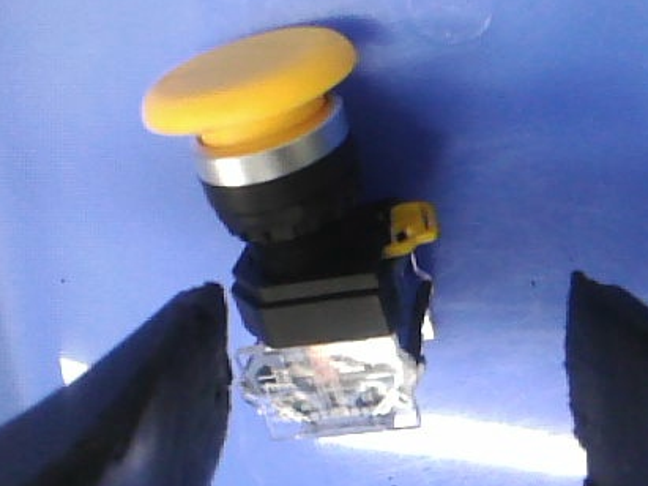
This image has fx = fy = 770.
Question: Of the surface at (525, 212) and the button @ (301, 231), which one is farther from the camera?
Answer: surface at (525, 212)

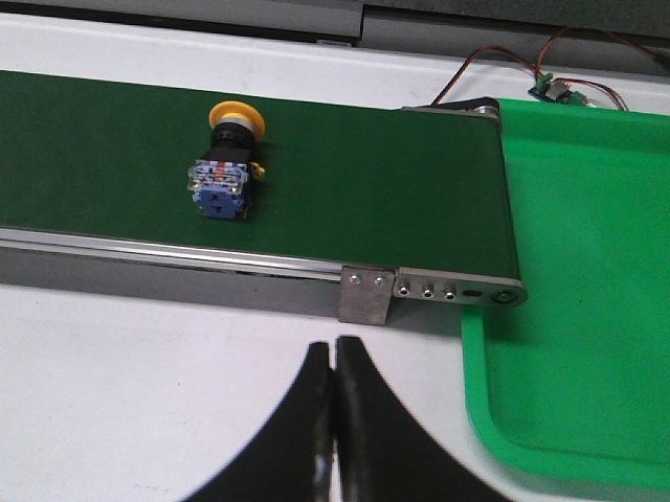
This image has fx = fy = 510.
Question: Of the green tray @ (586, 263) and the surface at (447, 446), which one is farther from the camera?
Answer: green tray @ (586, 263)

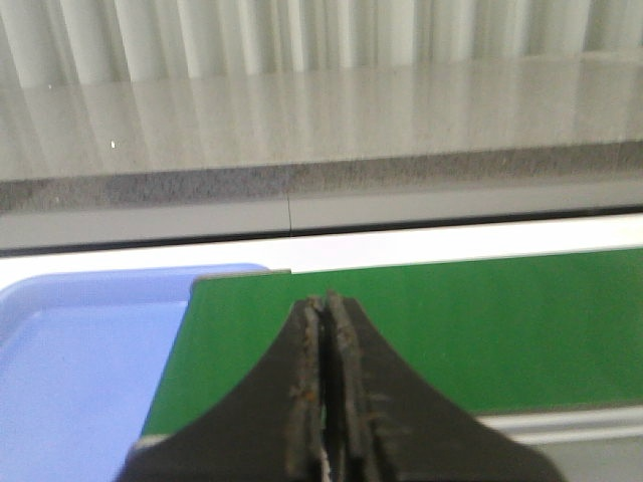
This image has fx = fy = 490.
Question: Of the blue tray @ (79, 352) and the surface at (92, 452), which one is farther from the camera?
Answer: blue tray @ (79, 352)

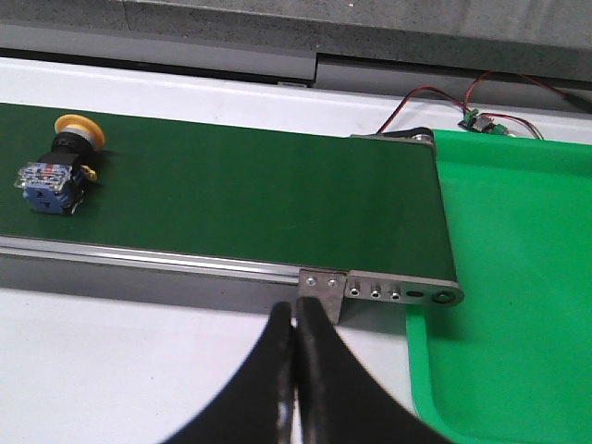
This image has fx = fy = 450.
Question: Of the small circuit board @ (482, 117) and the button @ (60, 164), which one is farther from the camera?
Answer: small circuit board

